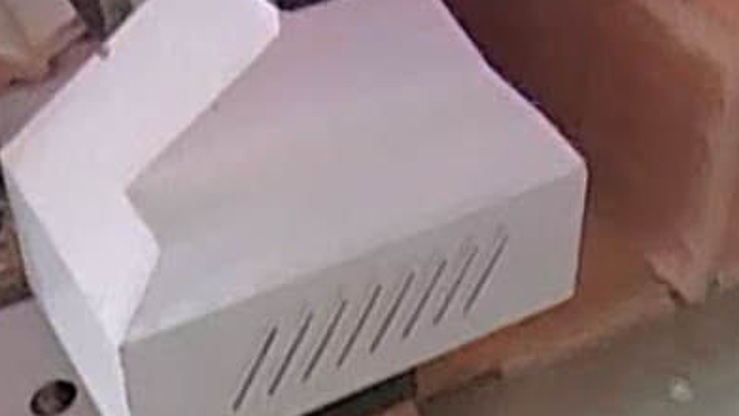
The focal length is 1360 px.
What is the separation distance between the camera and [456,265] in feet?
3.558

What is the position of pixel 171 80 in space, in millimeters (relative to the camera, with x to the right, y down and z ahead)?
(-158, -102, 1089)

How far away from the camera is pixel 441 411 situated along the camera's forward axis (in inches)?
81.50

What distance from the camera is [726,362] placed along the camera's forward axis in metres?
1.936

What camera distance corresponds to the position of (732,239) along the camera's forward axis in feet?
4.487

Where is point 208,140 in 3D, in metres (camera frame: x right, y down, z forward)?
(-0.125, -0.052, 1.064)

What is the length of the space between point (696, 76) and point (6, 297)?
0.683 meters

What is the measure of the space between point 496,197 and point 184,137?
0.841ft

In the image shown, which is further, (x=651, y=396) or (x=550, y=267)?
(x=651, y=396)

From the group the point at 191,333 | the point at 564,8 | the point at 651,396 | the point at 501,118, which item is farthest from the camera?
the point at 651,396

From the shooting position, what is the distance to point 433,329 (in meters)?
1.130

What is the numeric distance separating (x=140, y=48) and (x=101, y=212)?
14.7 cm

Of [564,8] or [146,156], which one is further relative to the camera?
[564,8]

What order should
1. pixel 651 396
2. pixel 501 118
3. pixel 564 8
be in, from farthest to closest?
pixel 651 396 → pixel 564 8 → pixel 501 118

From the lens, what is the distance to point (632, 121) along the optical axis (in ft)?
4.602

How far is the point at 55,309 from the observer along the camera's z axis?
45.47 inches

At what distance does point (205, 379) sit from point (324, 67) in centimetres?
25.9

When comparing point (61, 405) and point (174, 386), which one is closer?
point (174, 386)

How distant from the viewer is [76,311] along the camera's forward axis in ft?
3.642

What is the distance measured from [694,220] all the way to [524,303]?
31.6cm

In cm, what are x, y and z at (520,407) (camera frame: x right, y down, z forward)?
(22.4, 29.5, 201.5)

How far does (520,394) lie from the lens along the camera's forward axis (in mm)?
2032

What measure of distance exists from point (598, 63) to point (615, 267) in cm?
22.7
